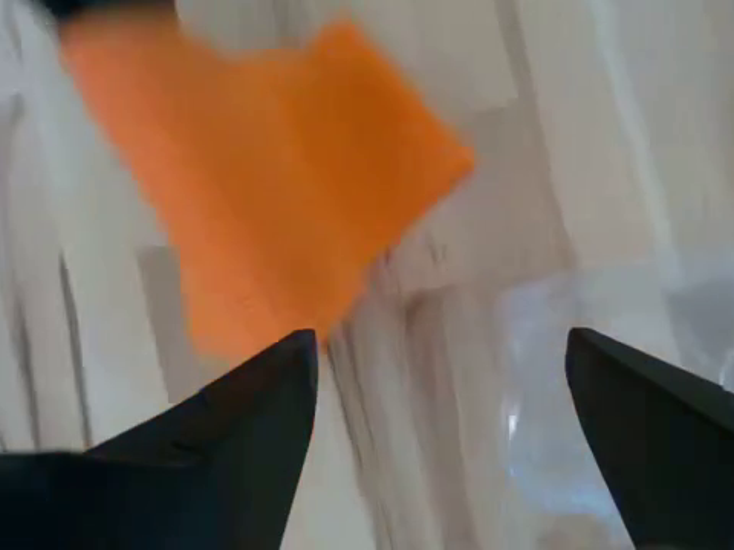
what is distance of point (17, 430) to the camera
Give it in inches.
The depth is 11.0 in.
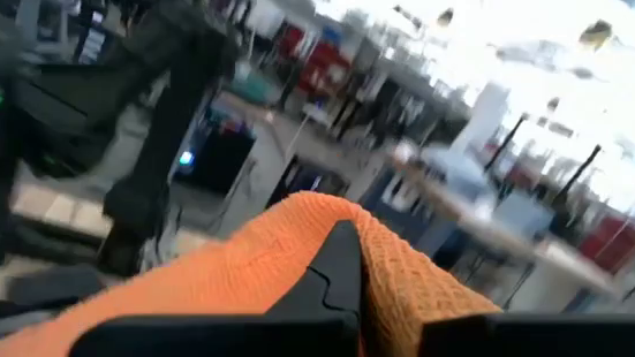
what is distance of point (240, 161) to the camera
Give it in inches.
The depth is 102.3 in.
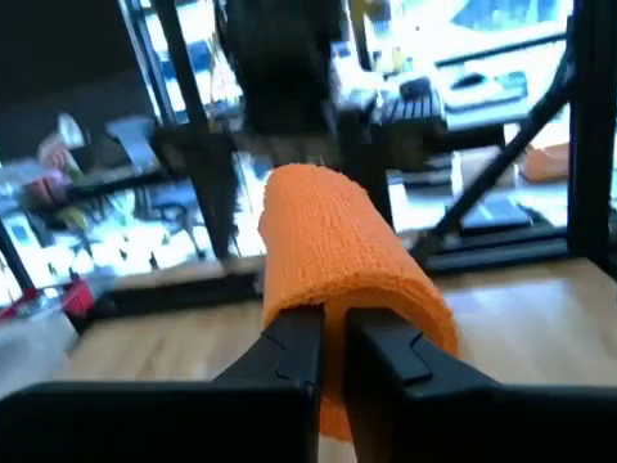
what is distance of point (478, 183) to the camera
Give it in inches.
The depth is 20.7 in.
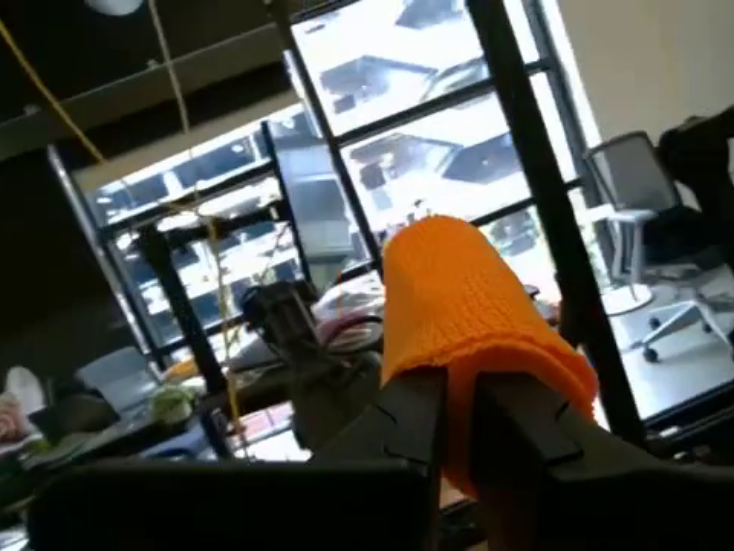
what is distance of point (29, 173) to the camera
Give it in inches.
The depth is 122.9 in.
